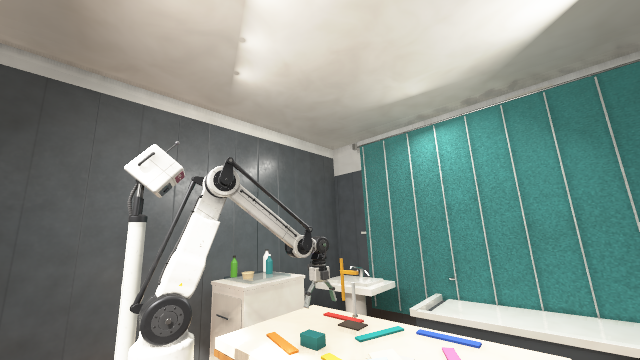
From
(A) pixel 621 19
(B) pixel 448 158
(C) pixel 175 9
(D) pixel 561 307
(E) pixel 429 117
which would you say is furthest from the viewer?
(E) pixel 429 117

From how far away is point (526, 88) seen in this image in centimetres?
257.5

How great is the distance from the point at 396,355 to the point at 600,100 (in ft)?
8.525

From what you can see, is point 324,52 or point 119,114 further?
point 119,114

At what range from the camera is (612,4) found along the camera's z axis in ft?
5.359

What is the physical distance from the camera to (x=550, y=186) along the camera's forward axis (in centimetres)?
219.1

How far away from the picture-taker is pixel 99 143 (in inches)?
79.31

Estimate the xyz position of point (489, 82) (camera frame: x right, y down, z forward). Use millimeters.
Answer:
(1629, -937, 2458)

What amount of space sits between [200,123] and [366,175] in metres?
2.105

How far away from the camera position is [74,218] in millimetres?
1838

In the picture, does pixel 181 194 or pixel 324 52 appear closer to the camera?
pixel 324 52

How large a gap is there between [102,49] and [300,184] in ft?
7.794

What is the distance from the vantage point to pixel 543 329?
1756mm

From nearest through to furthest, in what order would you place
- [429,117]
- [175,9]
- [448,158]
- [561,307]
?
[175,9] < [561,307] < [448,158] < [429,117]

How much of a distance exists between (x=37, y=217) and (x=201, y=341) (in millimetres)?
1576

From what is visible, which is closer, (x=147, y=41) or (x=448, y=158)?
(x=147, y=41)

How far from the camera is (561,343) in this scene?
62.06 inches

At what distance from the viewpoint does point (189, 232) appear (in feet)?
2.700

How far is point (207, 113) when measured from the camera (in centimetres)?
272.5

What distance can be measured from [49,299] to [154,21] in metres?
1.933

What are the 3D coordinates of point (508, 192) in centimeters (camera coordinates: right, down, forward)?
(175.7, 11.7, 238.4)

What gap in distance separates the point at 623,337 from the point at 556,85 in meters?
1.961

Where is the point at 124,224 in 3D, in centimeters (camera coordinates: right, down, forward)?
(-156.2, 35.6, 204.3)
